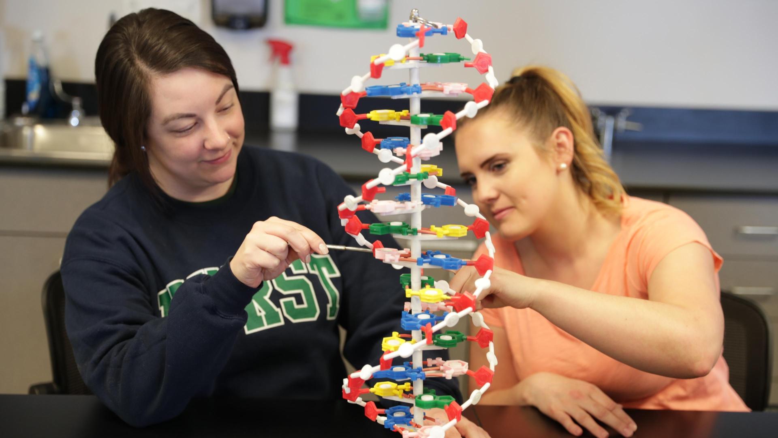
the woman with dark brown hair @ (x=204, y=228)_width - 0.5m
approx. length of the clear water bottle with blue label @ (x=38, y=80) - 0.3m
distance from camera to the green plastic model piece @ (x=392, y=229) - 1.4m
